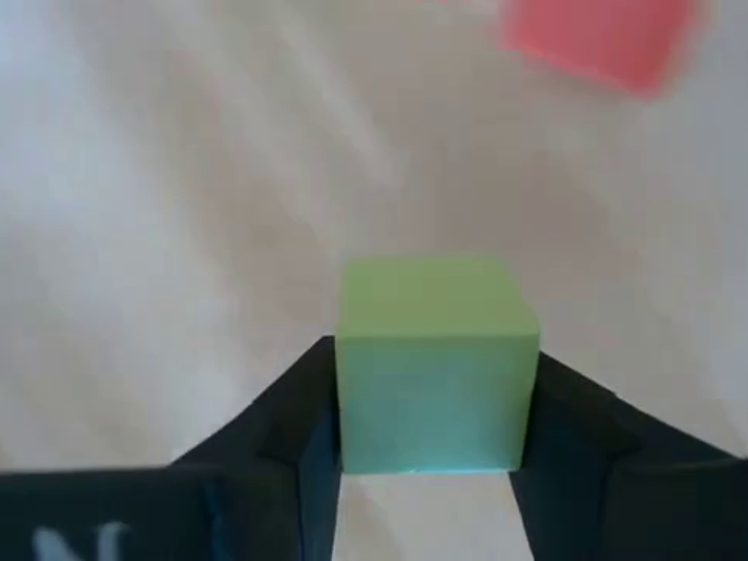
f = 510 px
(1) If my eyes are on the green block located at (437, 340) and I'm where the camera is, should I glance right or left to spot the red block located at (613, 39)?
Solution: Right.
(2) If you edit the photo so the red block located at (613, 39) and the green block located at (437, 340) trade places, would the green block located at (437, 340) then be on the left or right of the red block located at (613, 39)?
Solution: Right.
(3) If a second camera were placed far out along the first camera's view direction, facing back at it, which object would it see as closer, the green block located at (437, 340) or the red block located at (613, 39)?
Solution: The red block.
(4) In a top-to-bottom list of what's in the photo, would the green block located at (437, 340) be placed after the red block located at (613, 39)?
Solution: Yes.
